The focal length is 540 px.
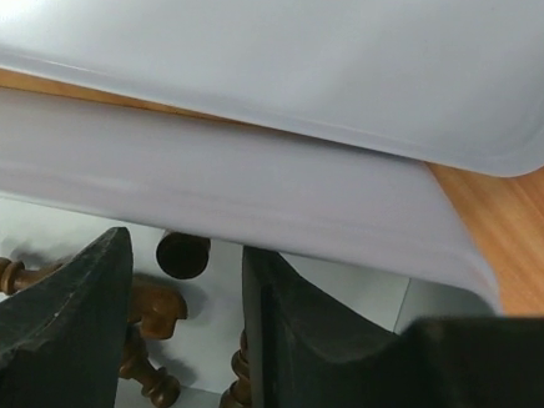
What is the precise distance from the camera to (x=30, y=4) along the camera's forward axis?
136mm

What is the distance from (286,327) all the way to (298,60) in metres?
0.082

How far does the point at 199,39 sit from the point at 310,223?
6.6cm

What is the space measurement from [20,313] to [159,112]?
8.0 cm

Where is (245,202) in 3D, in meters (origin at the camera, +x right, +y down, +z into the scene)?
(-0.006, 0.000, 0.107)

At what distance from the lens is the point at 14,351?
6.4cm

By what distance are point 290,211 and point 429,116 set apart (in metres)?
0.062

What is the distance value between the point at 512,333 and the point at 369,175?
10.0cm

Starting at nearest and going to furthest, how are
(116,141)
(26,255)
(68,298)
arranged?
1. (68,298)
2. (116,141)
3. (26,255)

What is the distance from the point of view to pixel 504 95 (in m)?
0.144

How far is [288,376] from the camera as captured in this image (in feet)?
0.205

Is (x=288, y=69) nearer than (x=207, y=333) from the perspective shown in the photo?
Yes

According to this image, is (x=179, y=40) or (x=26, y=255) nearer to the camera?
(x=179, y=40)

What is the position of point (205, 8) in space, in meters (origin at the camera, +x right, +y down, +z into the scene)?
(-0.018, -0.051, 0.136)

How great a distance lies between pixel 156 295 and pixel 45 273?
0.036 m

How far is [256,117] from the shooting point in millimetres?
147

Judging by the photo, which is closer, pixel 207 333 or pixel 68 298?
pixel 68 298

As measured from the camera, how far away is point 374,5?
0.136 meters

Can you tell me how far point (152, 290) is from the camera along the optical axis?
167mm

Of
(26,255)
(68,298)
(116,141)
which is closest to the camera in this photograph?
(68,298)

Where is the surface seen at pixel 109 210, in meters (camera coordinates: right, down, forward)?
(-0.030, 0.001, 0.095)

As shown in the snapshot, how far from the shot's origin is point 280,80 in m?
0.144

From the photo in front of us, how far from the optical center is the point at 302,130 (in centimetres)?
14.6
